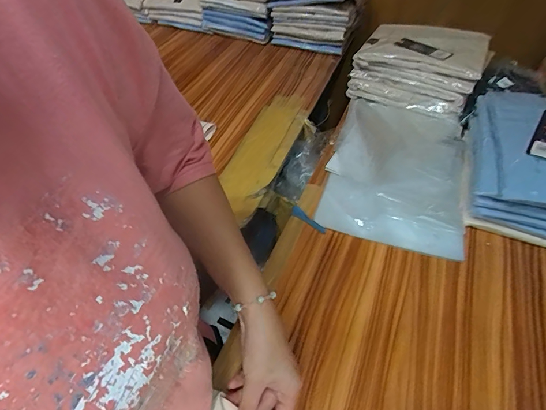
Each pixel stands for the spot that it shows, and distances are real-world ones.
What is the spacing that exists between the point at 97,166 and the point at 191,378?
0.17m

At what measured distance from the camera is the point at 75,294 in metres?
0.17

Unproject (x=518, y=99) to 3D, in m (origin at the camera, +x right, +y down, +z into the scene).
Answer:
(0.429, -0.185, 0.607)

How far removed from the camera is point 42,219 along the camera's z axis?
15.6 centimetres

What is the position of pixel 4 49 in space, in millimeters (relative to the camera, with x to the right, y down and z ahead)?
(-113, -65, 146)

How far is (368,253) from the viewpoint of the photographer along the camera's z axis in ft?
1.74

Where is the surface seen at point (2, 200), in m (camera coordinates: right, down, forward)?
(-0.113, -0.002, 0.145)

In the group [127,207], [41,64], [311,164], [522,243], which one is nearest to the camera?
[41,64]

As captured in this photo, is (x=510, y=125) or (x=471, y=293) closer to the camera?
(x=471, y=293)

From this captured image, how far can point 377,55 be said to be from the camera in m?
0.77

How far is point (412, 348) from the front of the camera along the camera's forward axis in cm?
44.7

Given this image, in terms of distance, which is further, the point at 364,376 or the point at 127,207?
the point at 364,376

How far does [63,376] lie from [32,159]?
101 mm

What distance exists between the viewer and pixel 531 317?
445 millimetres

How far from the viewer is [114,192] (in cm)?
18.2

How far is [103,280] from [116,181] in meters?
0.05

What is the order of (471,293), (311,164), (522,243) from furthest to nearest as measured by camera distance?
(311,164) → (522,243) → (471,293)

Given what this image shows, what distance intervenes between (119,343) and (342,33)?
0.97 m

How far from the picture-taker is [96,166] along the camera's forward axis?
0.580 ft

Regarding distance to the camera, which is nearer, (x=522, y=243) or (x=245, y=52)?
(x=522, y=243)

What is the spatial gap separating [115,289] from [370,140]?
0.55 meters

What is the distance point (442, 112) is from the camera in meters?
0.74

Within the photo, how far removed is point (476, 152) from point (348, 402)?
459 millimetres
